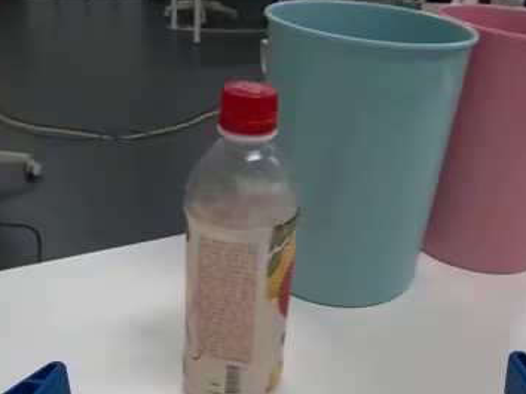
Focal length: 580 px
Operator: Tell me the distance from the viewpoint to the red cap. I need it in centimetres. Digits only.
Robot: 30.0
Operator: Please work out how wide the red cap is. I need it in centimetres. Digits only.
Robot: 2.9
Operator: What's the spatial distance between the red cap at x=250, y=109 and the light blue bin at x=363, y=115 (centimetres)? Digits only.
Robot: 12.7
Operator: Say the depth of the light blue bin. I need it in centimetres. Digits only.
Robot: 40.5
